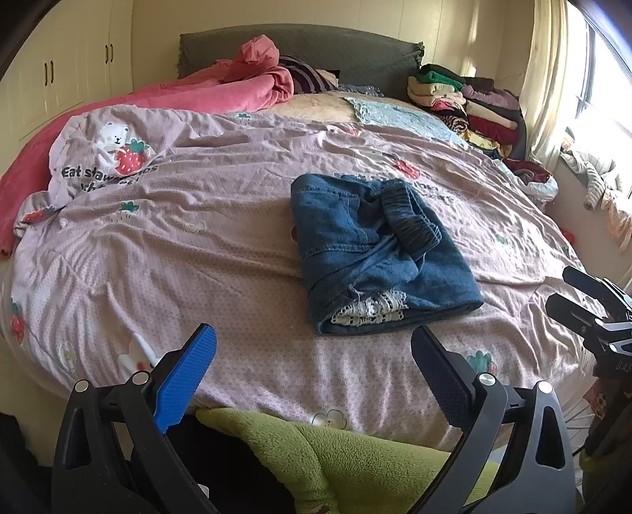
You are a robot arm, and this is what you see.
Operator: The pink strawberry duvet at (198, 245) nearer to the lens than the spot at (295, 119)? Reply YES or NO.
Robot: YES.
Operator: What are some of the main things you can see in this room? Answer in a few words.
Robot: Bed, denim garment, clothes pile, curtain, cupboards
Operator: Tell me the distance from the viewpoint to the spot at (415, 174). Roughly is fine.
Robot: Around 44 centimetres.
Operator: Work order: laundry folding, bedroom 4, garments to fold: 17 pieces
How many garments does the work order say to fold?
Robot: The work order says to fold 17 pieces.
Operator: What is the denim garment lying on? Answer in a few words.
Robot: The pink patterned bed cover
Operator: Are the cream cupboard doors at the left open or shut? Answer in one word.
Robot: Shut
